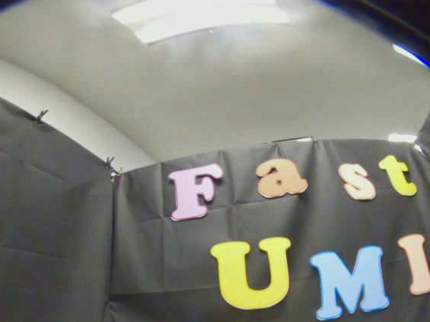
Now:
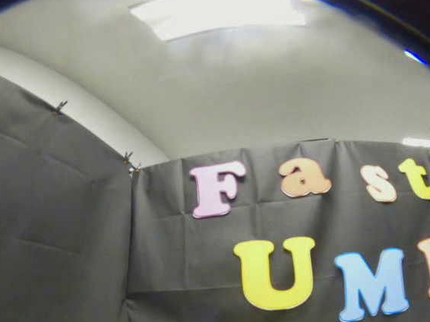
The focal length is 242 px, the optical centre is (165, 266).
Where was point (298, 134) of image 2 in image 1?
[279, 133]
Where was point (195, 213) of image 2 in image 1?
[173, 216]
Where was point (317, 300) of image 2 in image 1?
[294, 299]
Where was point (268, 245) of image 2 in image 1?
[244, 246]
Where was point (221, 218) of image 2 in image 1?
[199, 220]
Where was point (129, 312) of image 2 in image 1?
[112, 314]
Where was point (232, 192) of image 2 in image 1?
[209, 194]
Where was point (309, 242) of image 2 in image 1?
[285, 242]
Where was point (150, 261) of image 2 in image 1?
[132, 264]
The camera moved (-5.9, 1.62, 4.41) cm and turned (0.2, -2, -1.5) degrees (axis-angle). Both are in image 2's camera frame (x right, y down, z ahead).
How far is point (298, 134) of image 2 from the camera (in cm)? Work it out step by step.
In image 1: (279, 133)
Lens distortion: too large to triangulate
Estimated depth ~ 216.1 cm
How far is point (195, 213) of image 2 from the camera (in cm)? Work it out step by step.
In image 1: (173, 216)
Lens distortion: too large to triangulate
Estimated depth ~ 122.4 cm
